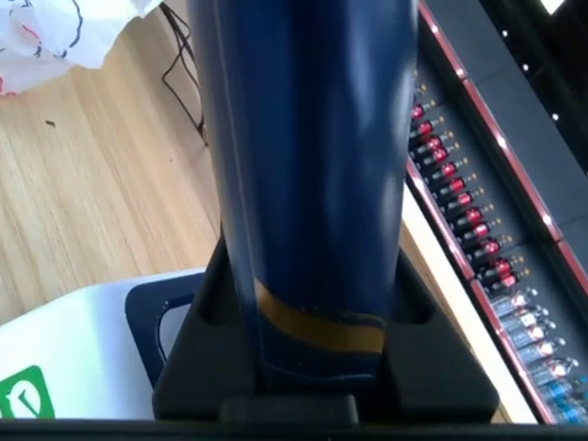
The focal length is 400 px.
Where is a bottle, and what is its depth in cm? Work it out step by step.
Location: (553, 369)
Opposite edges: (531, 378), (575, 361)
Size in pixels = √((575 − 531)² + (378 − 361)²) = 47 px
Real size ≈ 21.3 cm
Distance from the camera = focal length × real size ÷ size in pixels = 400 × 21.3 ÷ 47 = 181.3 cm
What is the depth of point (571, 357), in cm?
175.1
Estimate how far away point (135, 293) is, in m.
0.13
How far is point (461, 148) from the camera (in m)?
1.88
